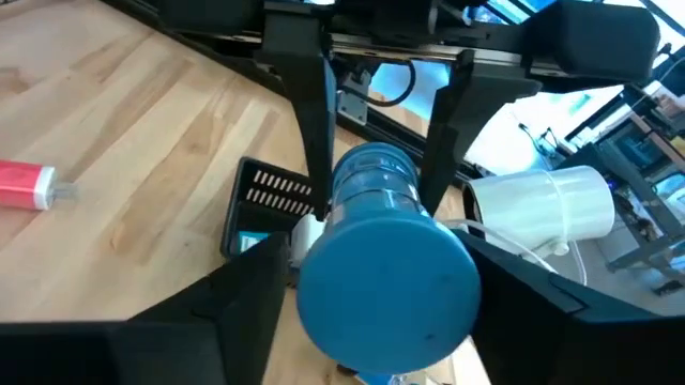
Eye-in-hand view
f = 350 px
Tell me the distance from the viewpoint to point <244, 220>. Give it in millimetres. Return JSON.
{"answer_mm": 351}
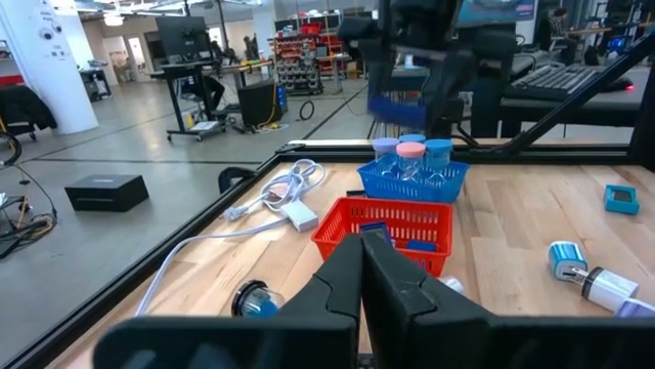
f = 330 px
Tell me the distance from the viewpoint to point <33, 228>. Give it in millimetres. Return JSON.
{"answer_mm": 2609}
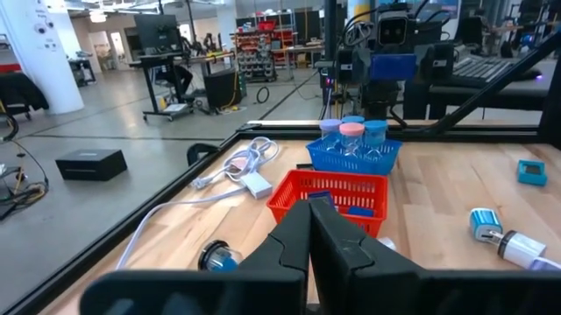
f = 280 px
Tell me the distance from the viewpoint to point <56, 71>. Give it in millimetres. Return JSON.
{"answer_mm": 4233}
